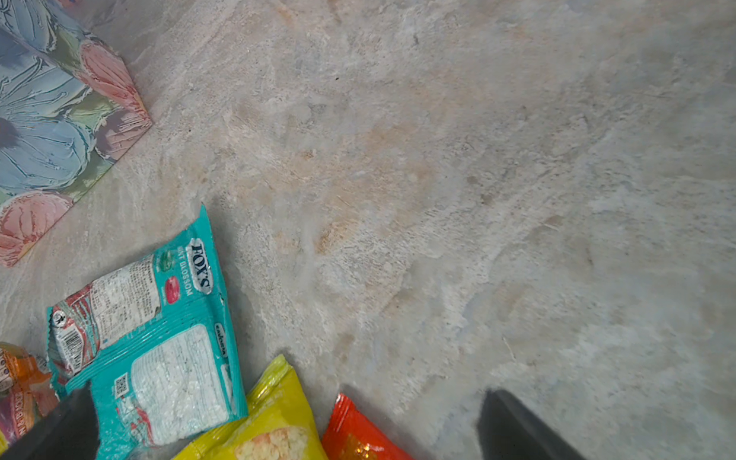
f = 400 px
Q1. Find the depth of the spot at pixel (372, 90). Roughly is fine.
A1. Estimated at 28 centimetres.

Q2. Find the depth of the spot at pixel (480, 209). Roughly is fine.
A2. Estimated at 25 centimetres.

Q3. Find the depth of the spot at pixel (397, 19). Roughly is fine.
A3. Estimated at 29 centimetres.

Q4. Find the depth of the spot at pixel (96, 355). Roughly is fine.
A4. Estimated at 27 centimetres.

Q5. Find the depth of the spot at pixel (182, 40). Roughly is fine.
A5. Estimated at 34 centimetres.

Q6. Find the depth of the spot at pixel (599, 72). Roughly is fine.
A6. Estimated at 25 centimetres.

